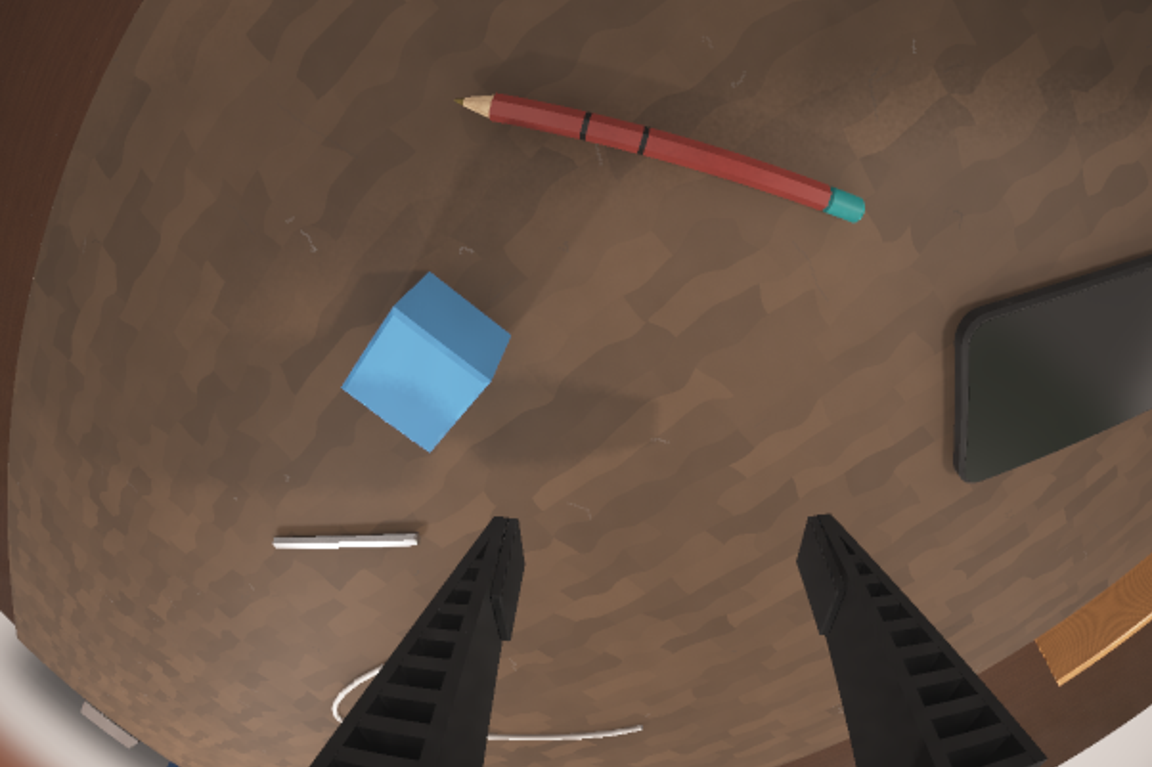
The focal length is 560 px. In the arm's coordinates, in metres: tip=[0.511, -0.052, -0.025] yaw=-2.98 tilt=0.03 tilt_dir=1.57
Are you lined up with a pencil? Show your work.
Pencil: pixel (666, 150)
Spot straight below the gripper: (654, 416)
Offset right in the image ≈ 0.000 m
Offset up in the image ≈ 0.082 m
Image right, in the arm's axes = (cos(yaw), sin(yaw)) = (cos(-2.98), sin(-2.98)) = (-0.987, -0.161)
Image up, in the arm's axes = (-sin(yaw), cos(yaw)) = (0.161, -0.987)
Move = offset right × image right + offset up × image up = 0.000 × (-0.987, -0.161) + 0.082 × (0.161, -0.987) = (0.013, -0.081) m
Target = tip + move = (0.511, -0.052) + (0.013, -0.081) = (0.524, -0.133) m
Distance to move = √(0.013² + (-0.081)²) = 0.082 m
Lined up (within 0.02 m)? 0.082 ≥ 0.02, so no
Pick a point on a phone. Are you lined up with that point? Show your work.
Phone: pixel (1080, 356)
Spot straight below the gripper: (654, 416)
Offset right in the image ≈ 0.155 m
Offset up in the image ≈ 0.028 m
Image right, in the arm's axes = (cos(yaw), sin(yaw)) = (cos(-2.98), sin(-2.98)) = (-0.987, -0.161)
Image up, in the arm's axes = (-sin(yaw), cos(yaw)) = (0.161, -0.987)
Move = offset right × image right + offset up × image up = 0.155 × (-0.987, -0.161) + 0.028 × (0.161, -0.987) = (-0.148, -0.053) m
Target = tip + move = (0.511, -0.052) + (-0.148, -0.053) = (0.363, -0.105) m
Distance to move = √((-0.148)² + (-0.053)²) = 0.157 m
Lined up (within 0.02 m)? 0.157 ≥ 0.02, so no
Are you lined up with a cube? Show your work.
Cube: pixel (427, 362)
Spot straight below the gripper: (654, 416)
Offset right in the image ≈ -0.059 m
Offset up in the image ≈ 0.034 m
Image right, in the arm's axes = (cos(yaw), sin(yaw)) = (cos(-2.98), sin(-2.98)) = (-0.987, -0.161)
Image up, in the arm's axes = (-sin(yaw), cos(yaw)) = (0.161, -0.987)
Move = offset right × image right + offset up × image up = -0.059 × (-0.987, -0.161) + 0.034 × (0.161, -0.987) = (0.064, -0.024) m
Target = tip + move = (0.511, -0.052) + (0.064, -0.024) = (0.575, -0.076) m
Distance to move = √(0.064² + (-0.024)²) = 0.068 m
Lined up (within 0.02 m)? 0.068 ≥ 0.02, so no
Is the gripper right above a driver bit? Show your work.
Driver bit: pixel (349, 540)
Spot straight below the gripper: (654, 416)
Offset right in the image ≈ -0.121 m
Offset up in the image ≈ -0.059 m
Image right, in the arm's axes = (cos(yaw), sin(yaw)) = (cos(-2.98), sin(-2.98)) = (-0.987, -0.161)
Image up, in the arm's axes = (-sin(yaw), cos(yaw)) = (0.161, -0.987)
Move = offset right × image right + offset up × image up = -0.121 × (-0.987, -0.161) + (-0.059) × (0.161, -0.987) = (0.110, 0.078) m
Target = tip + move = (0.511, -0.052) + (0.110, 0.078) = (0.621, 0.026) m
Distance to move = √(0.110² + 0.078²) = 0.135 m
Lined up (within 0.02 m)? 0.135 ≥ 0.02, so no
